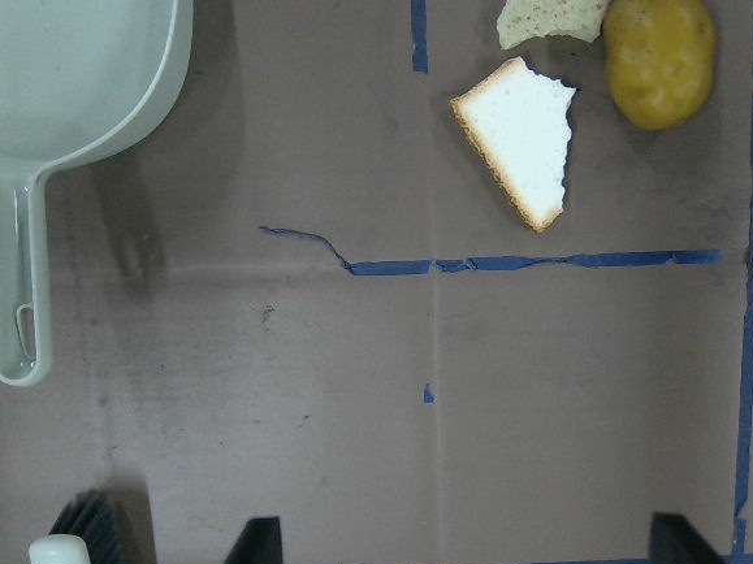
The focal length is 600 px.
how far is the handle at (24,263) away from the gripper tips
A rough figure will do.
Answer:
I'd put it at 33 cm.
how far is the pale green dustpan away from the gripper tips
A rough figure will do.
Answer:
I'd put it at 41 cm.
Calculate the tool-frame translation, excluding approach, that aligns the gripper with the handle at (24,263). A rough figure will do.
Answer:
It's 25 cm to the left and 6 cm up in the gripper's frame.
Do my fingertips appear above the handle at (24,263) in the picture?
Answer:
No.
